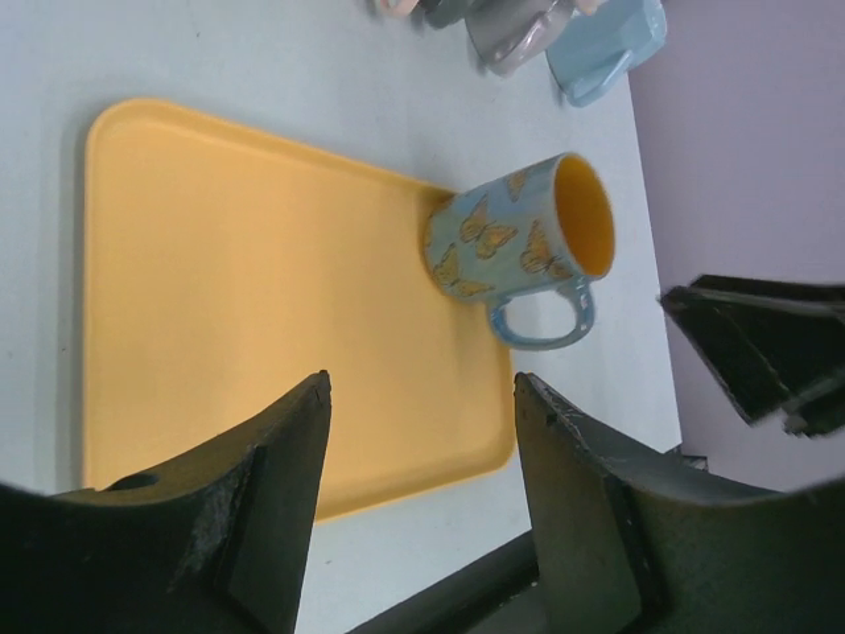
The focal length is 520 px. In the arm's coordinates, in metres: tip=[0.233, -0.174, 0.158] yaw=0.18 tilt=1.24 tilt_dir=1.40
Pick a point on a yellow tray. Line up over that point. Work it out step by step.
Yellow tray: pixel (254, 260)
Going straight down, the gripper lands at: (201, 404)
Error right in the image ≈ 0.022 m
Error up in the image ≈ 0.080 m
Image right, in the arm's axes = (cos(yaw), sin(yaw)) = (cos(0.18), sin(0.18)) = (0.984, 0.179)
Image up, in the arm's axes = (-sin(yaw), cos(yaw)) = (-0.179, 0.984)
Move = error right × image right + error up × image up = 0.022 × (0.984, 0.179) + 0.080 × (-0.179, 0.984) = (0.007, 0.083) m
Goal = tip + move = (0.233, -0.174) + (0.007, 0.083) = (0.240, -0.091) m
Distance to move = √(0.007² + 0.083²) = 0.083 m
Lined up already (within 0.02 m)? 0.083 ≥ 0.02, so no
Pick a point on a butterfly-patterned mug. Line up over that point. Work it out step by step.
Butterfly-patterned mug: pixel (530, 231)
Going straight down, the gripper lands at: (201, 404)
Error right in the image ≈ 0.153 m
Error up in the image ≈ 0.106 m
Image right, in the arm's axes = (cos(yaw), sin(yaw)) = (cos(0.18), sin(0.18)) = (0.984, 0.179)
Image up, in the arm's axes = (-sin(yaw), cos(yaw)) = (-0.179, 0.984)
Move = error right × image right + error up × image up = 0.153 × (0.984, 0.179) + 0.106 × (-0.179, 0.984) = (0.132, 0.132) m
Goal = tip + move = (0.233, -0.174) + (0.132, 0.132) = (0.365, -0.042) m
Distance to move = √(0.132² + 0.132²) = 0.187 m
Lined up already (within 0.02 m)? 0.187 ≥ 0.02, so no
